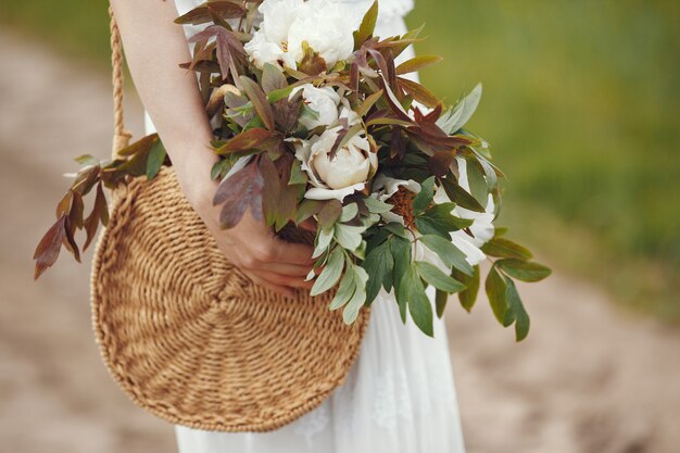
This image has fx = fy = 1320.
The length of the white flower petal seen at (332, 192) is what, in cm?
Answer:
About 8cm
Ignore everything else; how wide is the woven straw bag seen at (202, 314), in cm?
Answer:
About 32cm
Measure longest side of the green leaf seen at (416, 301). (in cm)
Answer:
About 8cm
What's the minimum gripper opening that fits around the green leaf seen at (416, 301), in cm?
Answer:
About 4cm
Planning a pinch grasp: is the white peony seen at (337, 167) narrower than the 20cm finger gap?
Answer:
Yes
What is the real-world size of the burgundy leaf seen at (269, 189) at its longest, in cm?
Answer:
About 9cm
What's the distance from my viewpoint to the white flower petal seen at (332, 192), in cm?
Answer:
About 162cm
